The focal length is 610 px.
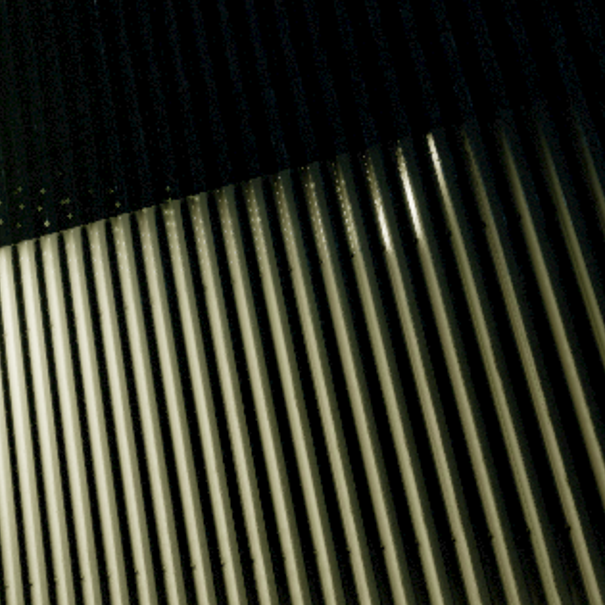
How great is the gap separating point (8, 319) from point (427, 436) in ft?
4.15

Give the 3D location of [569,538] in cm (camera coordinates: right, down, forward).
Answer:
(59, 53, 154)

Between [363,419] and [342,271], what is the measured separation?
0.39 m

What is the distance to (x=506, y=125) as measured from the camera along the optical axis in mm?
1642

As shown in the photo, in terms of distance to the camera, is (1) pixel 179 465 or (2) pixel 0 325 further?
(2) pixel 0 325

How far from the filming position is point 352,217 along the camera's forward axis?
1.68m

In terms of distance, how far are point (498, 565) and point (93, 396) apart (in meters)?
1.13

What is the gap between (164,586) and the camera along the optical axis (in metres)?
1.67

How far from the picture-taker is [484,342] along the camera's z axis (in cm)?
160

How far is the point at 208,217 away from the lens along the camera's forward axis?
5.73ft

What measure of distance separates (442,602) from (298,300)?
2.61 feet

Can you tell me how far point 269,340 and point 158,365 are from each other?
0.33 meters

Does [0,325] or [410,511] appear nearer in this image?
[410,511]

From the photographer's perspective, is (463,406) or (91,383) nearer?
(463,406)

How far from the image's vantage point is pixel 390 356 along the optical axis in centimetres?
164

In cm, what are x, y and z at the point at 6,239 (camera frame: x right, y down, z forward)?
(-95, -20, 185)

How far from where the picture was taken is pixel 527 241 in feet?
5.28

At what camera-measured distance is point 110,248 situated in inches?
70.4

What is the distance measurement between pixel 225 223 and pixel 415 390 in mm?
677

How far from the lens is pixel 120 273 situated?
69.9 inches

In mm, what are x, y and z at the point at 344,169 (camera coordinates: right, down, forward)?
(110, -365, 1697)
